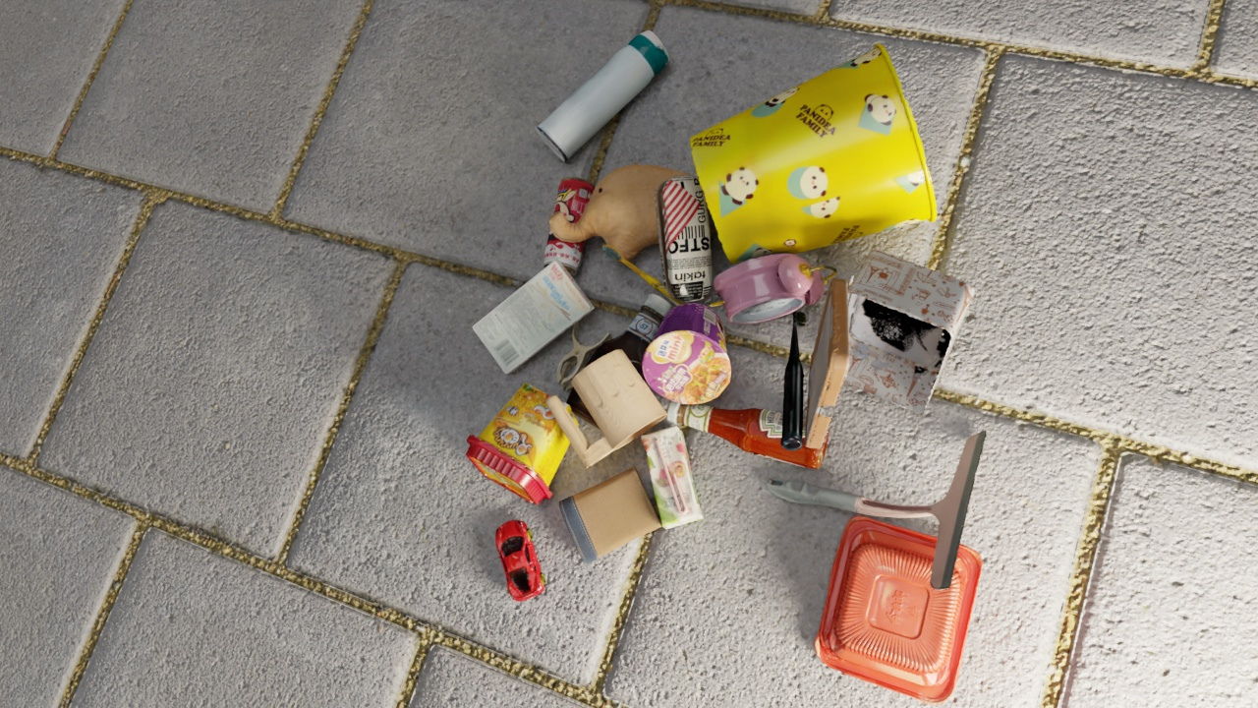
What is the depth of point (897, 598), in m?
1.002
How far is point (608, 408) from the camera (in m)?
1.106
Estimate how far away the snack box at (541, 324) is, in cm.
125.2
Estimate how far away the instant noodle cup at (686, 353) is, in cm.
116.3
